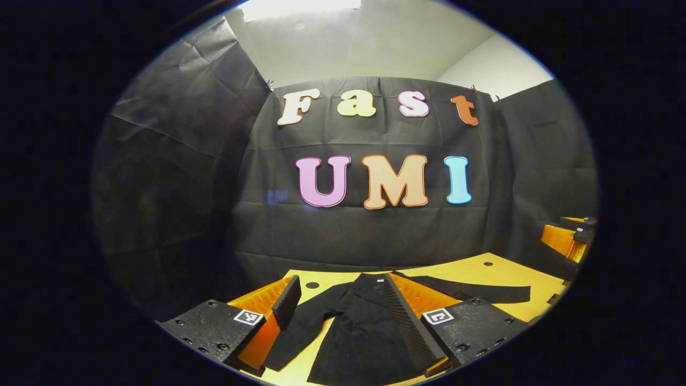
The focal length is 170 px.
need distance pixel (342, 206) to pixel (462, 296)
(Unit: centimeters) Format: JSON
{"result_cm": 69.4}
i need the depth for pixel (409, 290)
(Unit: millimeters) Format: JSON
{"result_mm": 102}
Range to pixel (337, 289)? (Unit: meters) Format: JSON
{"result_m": 0.507}
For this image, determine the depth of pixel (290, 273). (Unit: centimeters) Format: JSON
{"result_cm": 63.0}
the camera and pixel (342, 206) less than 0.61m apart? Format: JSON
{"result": false}
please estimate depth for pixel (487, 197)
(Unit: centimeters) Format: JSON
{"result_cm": 65.3}
